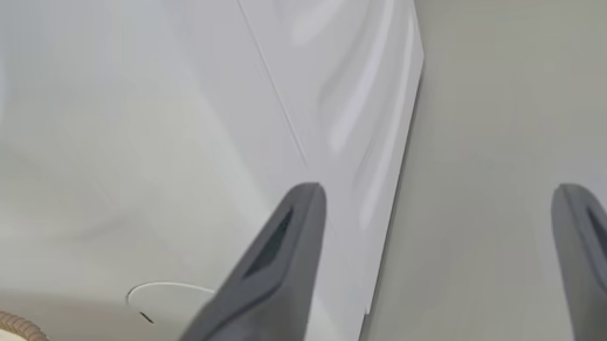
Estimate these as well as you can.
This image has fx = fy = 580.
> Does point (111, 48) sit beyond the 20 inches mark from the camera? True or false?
false
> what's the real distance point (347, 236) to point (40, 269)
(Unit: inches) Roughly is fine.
8 inches
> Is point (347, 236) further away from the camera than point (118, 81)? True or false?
true
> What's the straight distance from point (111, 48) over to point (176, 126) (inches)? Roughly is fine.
2 inches
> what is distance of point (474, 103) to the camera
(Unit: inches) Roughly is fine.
25 inches
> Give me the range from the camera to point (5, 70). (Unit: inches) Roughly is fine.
12 inches
